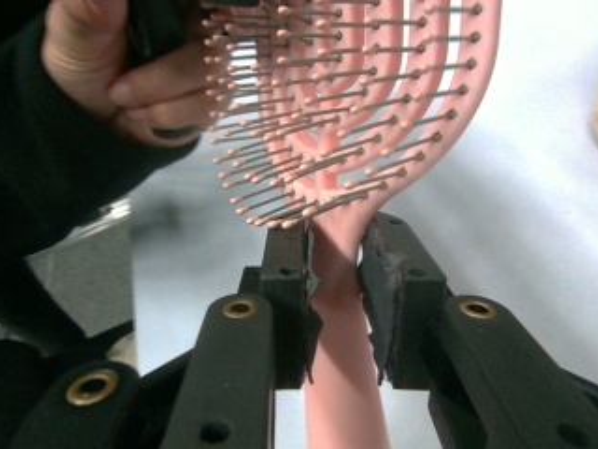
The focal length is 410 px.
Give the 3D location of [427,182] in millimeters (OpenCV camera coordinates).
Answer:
(86, -28, 274)

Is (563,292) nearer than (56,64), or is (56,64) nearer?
(56,64)

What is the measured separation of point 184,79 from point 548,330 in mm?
204

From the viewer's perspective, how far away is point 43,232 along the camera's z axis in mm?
240

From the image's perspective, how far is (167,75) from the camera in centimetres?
16.7

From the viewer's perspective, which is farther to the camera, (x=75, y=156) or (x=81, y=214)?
(x=81, y=214)

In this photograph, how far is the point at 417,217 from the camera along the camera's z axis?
258 mm

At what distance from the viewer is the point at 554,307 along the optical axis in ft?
0.664

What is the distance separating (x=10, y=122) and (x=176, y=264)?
0.451 ft

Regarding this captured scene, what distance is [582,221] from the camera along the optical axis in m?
0.225

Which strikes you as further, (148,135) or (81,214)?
(81,214)

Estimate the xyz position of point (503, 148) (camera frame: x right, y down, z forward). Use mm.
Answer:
(137, -51, 272)

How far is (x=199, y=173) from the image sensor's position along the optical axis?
0.352 metres

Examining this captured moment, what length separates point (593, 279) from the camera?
8.07 inches

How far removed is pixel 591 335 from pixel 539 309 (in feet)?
0.077

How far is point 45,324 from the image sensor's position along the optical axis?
47.0 cm

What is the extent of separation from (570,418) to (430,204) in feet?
0.737
